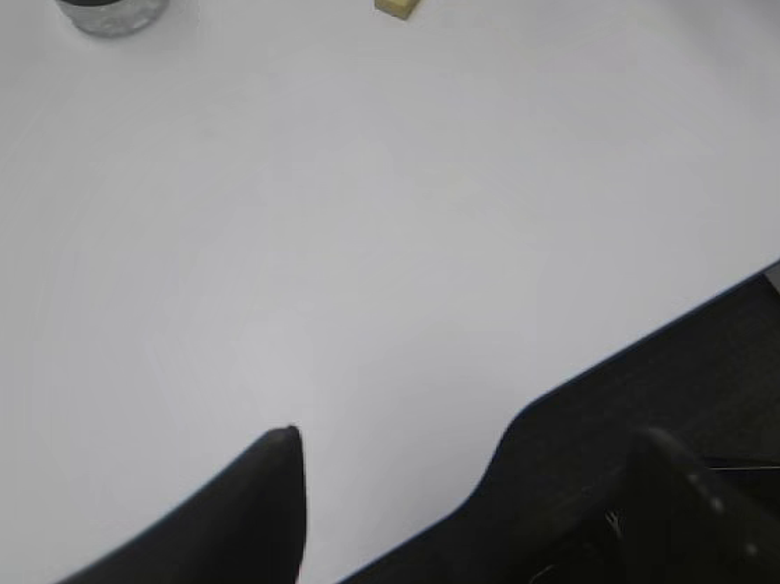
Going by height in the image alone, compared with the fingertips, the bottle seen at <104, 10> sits higher.
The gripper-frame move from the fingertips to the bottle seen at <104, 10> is 191mm left, 81mm up and 305mm forward.
